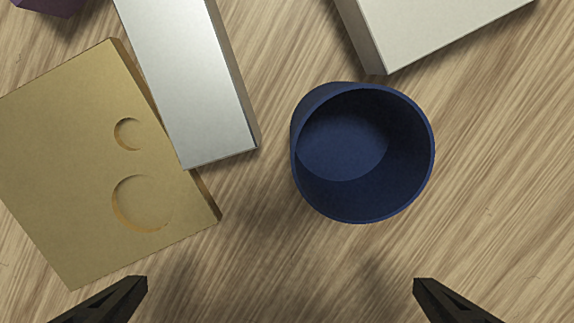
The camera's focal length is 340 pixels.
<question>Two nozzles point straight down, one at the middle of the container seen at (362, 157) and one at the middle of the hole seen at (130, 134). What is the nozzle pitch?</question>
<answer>3.6 inches</answer>
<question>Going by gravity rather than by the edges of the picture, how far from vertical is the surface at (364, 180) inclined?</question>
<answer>1 degree</answer>
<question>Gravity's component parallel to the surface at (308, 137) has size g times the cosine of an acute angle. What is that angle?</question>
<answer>90 degrees</answer>
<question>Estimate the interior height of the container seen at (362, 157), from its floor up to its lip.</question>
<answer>1.6 inches</answer>
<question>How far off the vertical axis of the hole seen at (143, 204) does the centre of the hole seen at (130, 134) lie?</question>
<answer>1.3 inches</answer>
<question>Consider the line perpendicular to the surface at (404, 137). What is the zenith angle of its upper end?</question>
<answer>89 degrees</answer>
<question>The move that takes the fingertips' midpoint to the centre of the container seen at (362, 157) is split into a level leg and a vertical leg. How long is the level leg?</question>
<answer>1.7 inches</answer>
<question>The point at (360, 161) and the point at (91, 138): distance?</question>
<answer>4.6 inches</answer>
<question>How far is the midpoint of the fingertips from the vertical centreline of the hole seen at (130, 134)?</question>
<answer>2.9 inches</answer>
